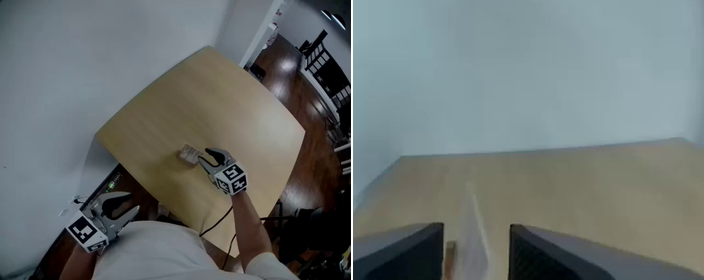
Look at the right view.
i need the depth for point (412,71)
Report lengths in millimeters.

437 millimeters.

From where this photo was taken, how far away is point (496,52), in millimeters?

473 millimeters.

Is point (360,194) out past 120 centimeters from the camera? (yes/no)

No.

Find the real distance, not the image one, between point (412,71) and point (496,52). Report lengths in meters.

0.228 meters.

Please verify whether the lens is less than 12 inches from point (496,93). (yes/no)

No.

